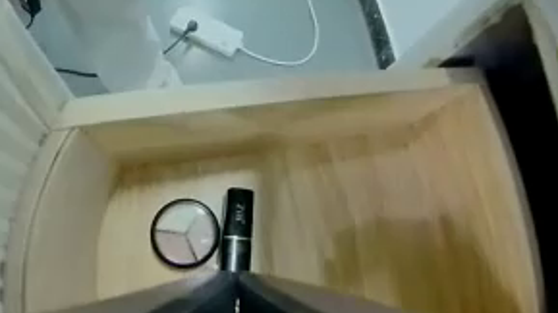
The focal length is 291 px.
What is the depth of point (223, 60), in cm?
91.8
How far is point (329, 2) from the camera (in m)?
1.078
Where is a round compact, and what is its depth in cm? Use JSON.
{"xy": [184, 236], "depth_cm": 21.1}
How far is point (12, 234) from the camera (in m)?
0.109
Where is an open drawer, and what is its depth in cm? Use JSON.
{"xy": [387, 199], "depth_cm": 24.3}
